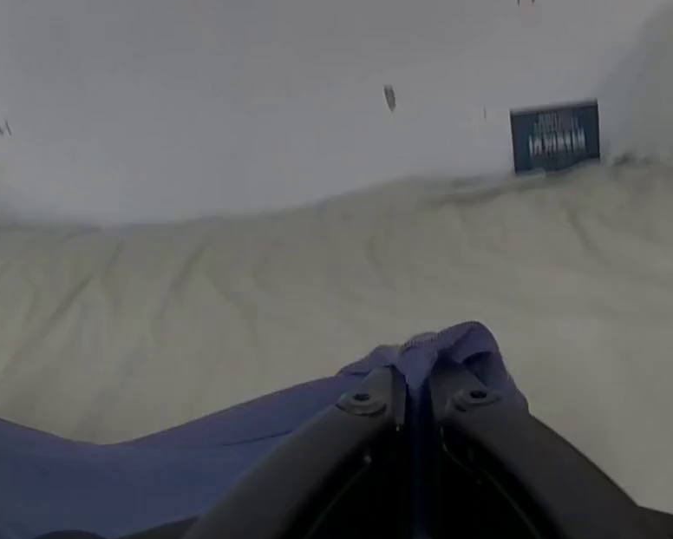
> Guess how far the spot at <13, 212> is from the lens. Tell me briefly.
The spot at <13, 212> is at a depth of 121.1 cm.
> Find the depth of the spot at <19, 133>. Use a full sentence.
From the viewpoint of this photo, the spot at <19, 133> is 106.9 cm away.
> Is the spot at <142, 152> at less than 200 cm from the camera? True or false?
True.
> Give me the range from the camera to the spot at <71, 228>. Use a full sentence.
Relative to the camera, the spot at <71, 228> sits at a depth of 113.5 cm.
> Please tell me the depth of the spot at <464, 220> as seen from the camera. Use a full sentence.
The spot at <464, 220> lies at roughly 77.7 cm from the camera.
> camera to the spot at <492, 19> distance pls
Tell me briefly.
The camera depth at the spot at <492, 19> is 75.7 cm.
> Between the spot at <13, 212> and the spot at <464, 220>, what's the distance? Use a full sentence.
Taking depth into account, the spot at <13, 212> and the spot at <464, 220> are 119.7 cm apart.
